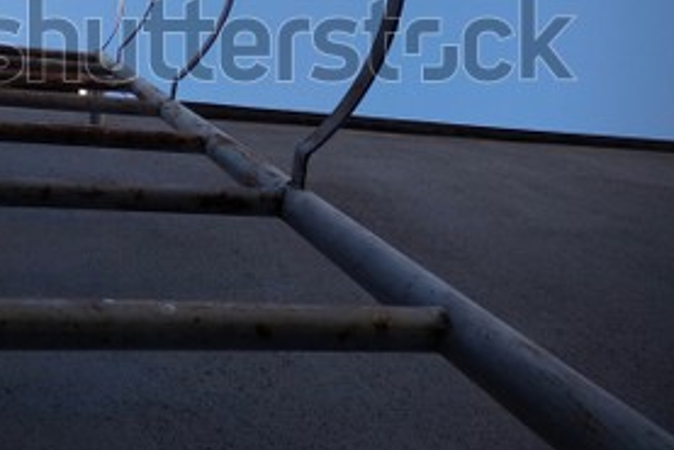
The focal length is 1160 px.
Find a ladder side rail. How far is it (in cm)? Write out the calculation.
Position in the image: (210, 137)
Opposite edges: (113, 66), (283, 188)
Span in pixels = √((283 - 113)² + (188 - 66)²) = 209 px
Actual span ≈ 30.7 cm
Distance = focal length · actual span / span in pixels = 1160 · 30.7 / 209 = 170.4 cm
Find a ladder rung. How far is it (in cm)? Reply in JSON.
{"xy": [93, 195], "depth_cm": 138.6}
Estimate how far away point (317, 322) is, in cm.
108.6
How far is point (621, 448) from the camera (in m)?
0.943
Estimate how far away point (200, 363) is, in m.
1.377
